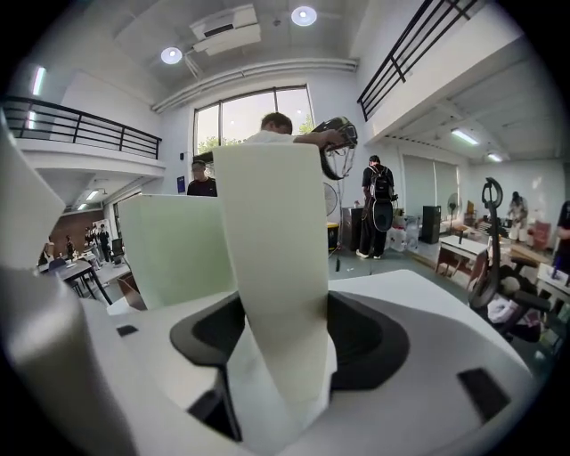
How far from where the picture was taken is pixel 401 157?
2.636m

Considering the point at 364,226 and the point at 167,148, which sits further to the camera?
the point at 167,148

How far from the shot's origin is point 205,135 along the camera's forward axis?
3210 millimetres

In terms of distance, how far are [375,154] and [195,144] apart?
496.8 cm

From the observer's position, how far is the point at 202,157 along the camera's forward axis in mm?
3244

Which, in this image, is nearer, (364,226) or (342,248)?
(364,226)

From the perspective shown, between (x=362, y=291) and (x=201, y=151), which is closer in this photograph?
(x=362, y=291)

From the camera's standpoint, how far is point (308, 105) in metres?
2.897

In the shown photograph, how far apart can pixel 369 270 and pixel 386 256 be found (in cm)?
67.3

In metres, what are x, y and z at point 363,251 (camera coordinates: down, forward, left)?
(0.496, 2.130, -1.399)

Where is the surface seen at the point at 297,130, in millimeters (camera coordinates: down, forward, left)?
(-2413, 3056, -353)

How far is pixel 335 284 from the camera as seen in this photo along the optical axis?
1.401 ft

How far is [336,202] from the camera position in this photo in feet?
9.363

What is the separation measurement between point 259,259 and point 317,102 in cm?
410.7

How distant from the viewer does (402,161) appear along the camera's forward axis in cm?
265.2

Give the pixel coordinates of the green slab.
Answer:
(174, 249)

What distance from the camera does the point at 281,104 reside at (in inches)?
116.10

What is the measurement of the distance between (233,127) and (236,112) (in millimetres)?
511

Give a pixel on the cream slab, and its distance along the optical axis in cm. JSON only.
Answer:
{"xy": [272, 258], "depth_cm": 6.8}
